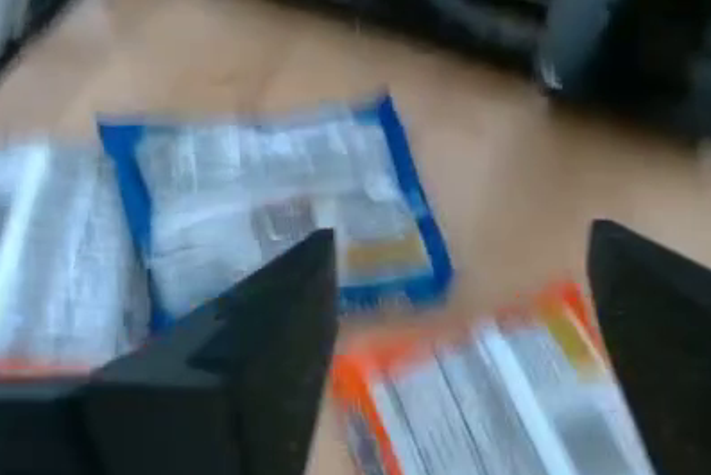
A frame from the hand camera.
How far to the left or right of where the gripper is pointing is the packet at pixel (231, 185)?
left: 3.5 in
What's the z-distance of the packet at pixel (231, 185) from the camera?
10.3 in
